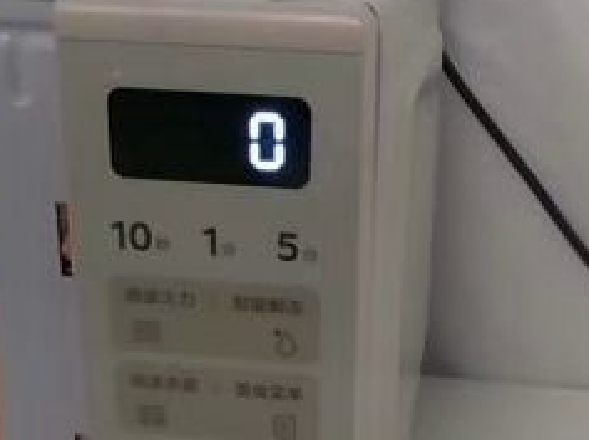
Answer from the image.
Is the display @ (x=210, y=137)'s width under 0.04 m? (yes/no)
yes
